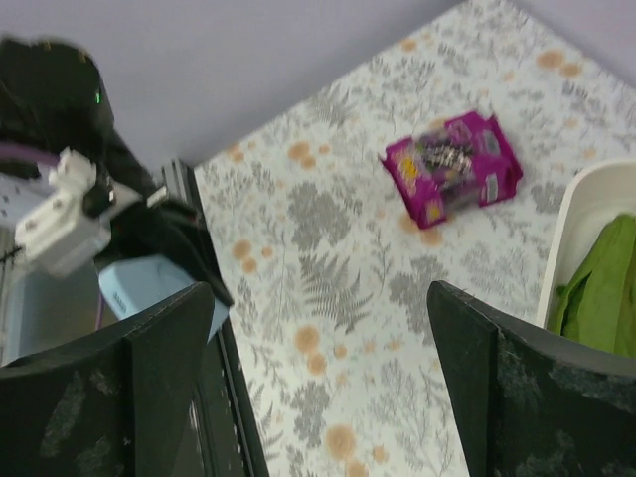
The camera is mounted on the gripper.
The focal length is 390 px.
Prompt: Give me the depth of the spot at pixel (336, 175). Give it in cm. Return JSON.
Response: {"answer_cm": 69.1}

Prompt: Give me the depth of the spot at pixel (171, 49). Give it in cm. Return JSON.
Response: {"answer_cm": 69.4}

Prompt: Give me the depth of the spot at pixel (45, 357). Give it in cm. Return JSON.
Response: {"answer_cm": 8.0}

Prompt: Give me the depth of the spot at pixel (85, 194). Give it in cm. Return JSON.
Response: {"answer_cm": 22.4}

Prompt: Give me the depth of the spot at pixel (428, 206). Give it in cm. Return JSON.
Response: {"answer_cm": 53.2}

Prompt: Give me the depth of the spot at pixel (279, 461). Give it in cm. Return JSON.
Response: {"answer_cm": 51.9}

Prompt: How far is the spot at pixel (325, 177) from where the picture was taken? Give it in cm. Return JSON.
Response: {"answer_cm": 69.9}

